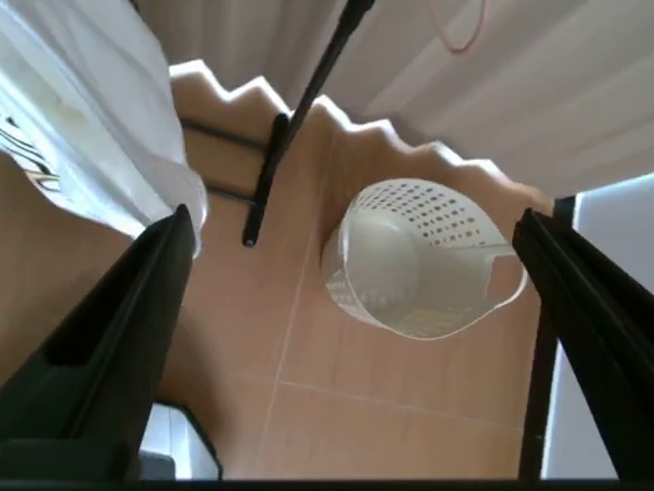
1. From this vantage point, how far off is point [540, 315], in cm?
151.4 cm
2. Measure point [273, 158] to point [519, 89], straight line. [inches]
24.5 in
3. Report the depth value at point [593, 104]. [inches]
39.8 in
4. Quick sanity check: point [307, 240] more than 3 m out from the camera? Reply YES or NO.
NO
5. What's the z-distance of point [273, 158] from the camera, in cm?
118.2 cm
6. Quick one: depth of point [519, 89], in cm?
103.0 cm
